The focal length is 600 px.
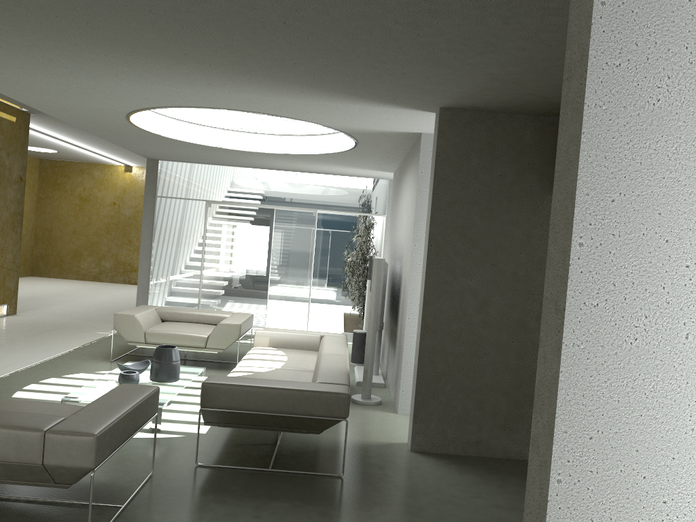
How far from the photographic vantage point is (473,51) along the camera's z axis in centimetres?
335

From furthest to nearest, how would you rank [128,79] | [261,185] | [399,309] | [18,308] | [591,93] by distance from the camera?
[18,308] > [261,185] > [399,309] > [128,79] > [591,93]

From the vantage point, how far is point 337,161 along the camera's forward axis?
26.8 ft

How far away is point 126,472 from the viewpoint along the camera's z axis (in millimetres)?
3880

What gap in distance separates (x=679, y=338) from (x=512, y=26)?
5.94 ft

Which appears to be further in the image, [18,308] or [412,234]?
[18,308]

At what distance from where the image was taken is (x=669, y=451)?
5.83ft

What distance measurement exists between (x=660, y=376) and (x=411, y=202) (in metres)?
4.46

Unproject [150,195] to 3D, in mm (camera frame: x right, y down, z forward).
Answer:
(-3169, -1053, 9674)

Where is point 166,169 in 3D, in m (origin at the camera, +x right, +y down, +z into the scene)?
(-2.92, -1.47, 9.67)

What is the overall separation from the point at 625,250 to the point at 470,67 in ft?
7.19

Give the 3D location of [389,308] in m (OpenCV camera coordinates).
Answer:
(0.53, 0.61, 7.73)

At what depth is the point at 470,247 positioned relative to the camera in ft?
15.5

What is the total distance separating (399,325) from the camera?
6324mm

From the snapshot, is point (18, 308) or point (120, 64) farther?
point (18, 308)

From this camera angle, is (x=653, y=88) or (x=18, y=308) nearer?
(x=653, y=88)

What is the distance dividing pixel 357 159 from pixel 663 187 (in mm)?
6206

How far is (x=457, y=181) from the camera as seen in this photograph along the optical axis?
470 cm

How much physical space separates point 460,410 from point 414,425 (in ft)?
1.23

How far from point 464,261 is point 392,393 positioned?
2.27 meters

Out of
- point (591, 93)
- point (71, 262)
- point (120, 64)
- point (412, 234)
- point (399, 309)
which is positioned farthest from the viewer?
point (71, 262)

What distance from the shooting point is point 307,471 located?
13.6 ft

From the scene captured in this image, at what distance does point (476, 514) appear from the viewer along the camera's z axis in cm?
367
